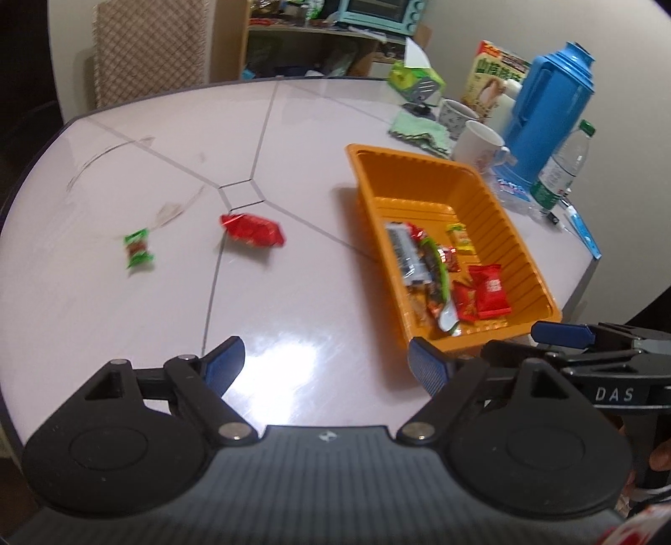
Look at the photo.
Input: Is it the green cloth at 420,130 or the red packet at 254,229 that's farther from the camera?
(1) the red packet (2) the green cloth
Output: 2
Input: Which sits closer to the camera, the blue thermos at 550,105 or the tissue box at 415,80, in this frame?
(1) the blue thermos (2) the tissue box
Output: 1
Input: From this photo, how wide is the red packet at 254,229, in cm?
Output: 3.1 centimetres
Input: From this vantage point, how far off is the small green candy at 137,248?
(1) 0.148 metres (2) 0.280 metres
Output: 2
